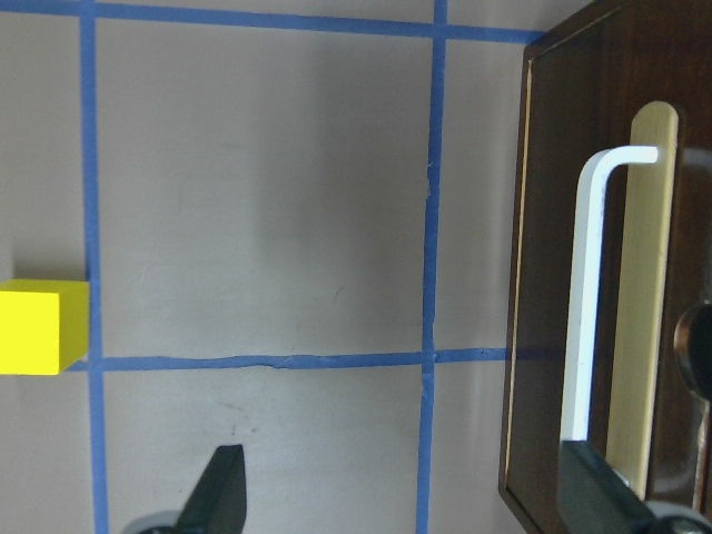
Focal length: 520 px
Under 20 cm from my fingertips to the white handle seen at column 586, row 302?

yes

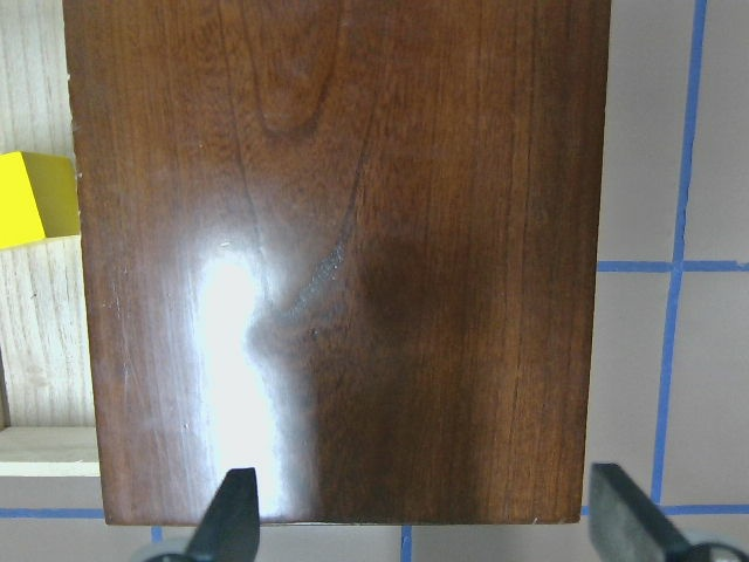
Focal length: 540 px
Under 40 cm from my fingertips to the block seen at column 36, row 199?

yes

